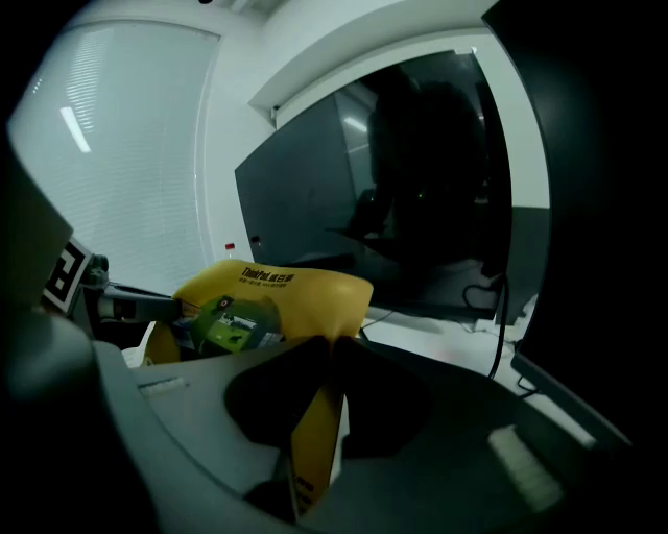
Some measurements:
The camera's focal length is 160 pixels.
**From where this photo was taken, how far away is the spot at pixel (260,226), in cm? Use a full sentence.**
Looking through the camera, the spot at pixel (260,226) is about 41.0 cm away.

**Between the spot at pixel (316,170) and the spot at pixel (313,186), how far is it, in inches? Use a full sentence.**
Measured in 3D, the distance from the spot at pixel (313,186) to the spot at pixel (316,170) is 1.1 in.

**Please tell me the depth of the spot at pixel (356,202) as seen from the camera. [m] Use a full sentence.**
From the viewpoint of this photo, the spot at pixel (356,202) is 0.226 m away.

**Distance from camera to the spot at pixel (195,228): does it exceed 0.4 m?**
yes

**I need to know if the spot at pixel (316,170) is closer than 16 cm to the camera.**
no

